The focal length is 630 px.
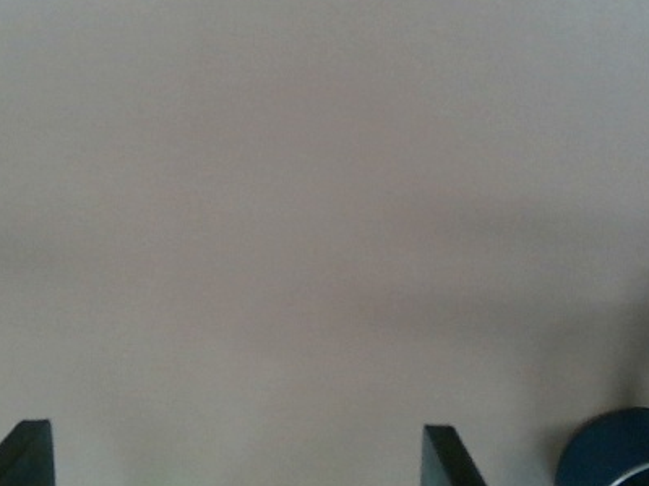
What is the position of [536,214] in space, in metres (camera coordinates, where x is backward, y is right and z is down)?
(-0.597, 0.196, -0.027)

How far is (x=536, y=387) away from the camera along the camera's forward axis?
66.1 cm

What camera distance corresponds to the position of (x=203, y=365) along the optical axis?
64.0 cm

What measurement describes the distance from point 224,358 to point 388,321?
16.9 centimetres

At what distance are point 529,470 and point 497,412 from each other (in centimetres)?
8.4

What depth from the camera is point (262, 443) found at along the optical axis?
674 millimetres

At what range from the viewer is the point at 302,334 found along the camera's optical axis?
2.071 ft

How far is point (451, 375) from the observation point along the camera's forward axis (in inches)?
25.69

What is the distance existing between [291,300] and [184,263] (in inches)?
4.34

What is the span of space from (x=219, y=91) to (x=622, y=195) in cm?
38.1

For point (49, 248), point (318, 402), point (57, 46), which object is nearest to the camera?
point (57, 46)

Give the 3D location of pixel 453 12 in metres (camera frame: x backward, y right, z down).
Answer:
(-0.534, 0.110, -0.198)

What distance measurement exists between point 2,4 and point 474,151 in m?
0.438

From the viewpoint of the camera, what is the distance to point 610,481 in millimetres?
596

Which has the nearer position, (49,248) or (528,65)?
(528,65)

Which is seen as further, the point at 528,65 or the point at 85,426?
the point at 85,426

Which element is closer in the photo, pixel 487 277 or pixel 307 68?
pixel 307 68

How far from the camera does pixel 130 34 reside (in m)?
0.530

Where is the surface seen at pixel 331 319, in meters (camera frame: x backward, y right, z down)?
(-0.626, 0.006, 0.075)

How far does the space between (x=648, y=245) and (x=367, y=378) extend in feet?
0.978

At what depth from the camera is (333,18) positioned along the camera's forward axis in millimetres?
532

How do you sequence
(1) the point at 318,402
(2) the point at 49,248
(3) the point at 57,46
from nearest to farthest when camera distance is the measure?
1. (3) the point at 57,46
2. (2) the point at 49,248
3. (1) the point at 318,402

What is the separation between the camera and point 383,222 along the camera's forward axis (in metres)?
0.593
